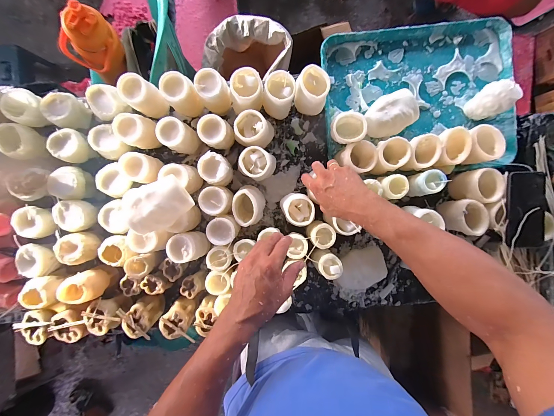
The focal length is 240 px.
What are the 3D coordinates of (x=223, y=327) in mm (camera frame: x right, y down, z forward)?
(-73, 164, 328)

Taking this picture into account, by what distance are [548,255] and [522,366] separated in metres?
0.450

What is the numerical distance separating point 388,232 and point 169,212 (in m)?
0.376

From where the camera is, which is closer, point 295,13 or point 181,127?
point 181,127

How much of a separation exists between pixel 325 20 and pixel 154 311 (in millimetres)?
1467

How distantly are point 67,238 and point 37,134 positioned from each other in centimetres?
25.5

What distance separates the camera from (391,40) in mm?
565

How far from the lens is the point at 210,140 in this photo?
0.476m

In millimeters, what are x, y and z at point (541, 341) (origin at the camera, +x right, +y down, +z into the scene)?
(266, 134, 240)

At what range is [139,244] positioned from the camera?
480 mm

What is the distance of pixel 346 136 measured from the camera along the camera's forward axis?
1.876ft

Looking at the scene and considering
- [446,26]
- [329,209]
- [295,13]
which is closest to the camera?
[329,209]

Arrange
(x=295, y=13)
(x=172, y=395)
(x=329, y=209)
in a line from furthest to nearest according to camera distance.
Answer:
(x=295, y=13) > (x=329, y=209) > (x=172, y=395)

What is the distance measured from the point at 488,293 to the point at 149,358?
1555mm

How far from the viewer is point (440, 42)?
1.856ft

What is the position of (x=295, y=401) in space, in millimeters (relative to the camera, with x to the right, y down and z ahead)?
(22, 224, 276)

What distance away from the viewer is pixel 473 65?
56.3 centimetres

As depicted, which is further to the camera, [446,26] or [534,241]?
[446,26]

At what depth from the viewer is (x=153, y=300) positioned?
0.546m

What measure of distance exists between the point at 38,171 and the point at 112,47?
1.431 ft

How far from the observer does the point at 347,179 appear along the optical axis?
416mm

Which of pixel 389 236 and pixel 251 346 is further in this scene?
pixel 251 346

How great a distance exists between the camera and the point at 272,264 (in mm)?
336
